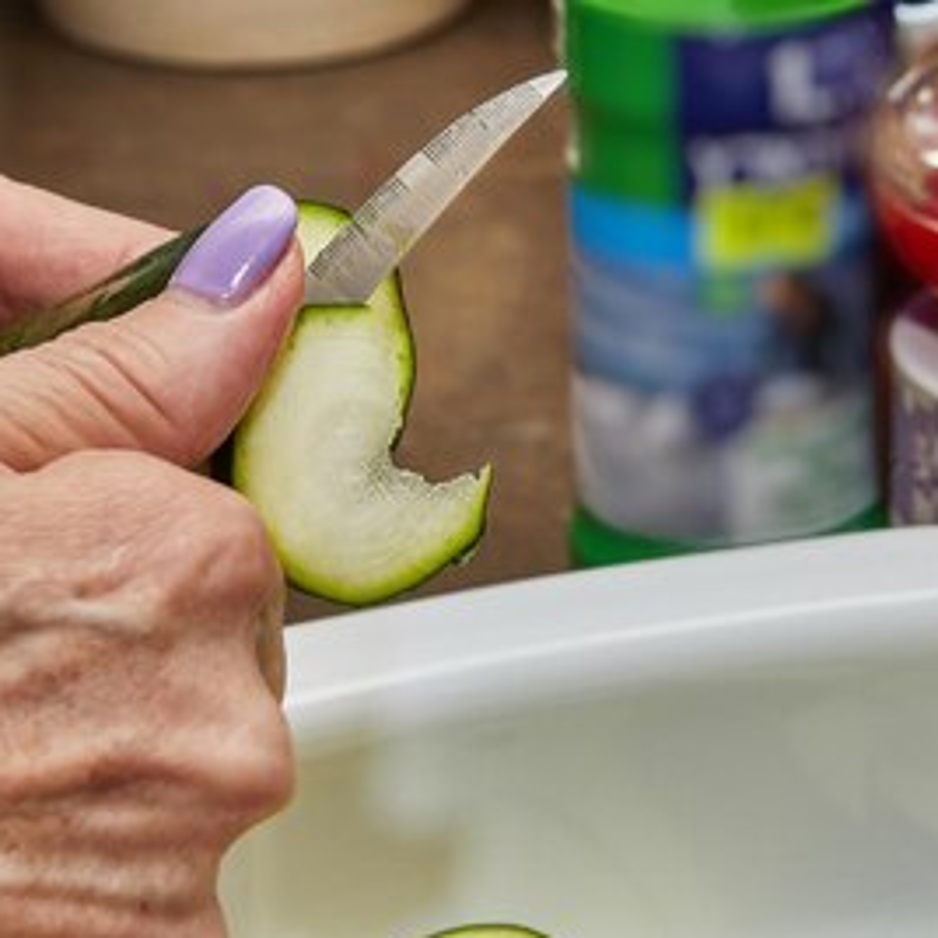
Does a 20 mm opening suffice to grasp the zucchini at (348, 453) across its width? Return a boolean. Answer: false
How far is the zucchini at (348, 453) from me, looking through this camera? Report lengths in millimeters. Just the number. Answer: 829
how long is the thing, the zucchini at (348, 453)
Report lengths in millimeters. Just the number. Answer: 64
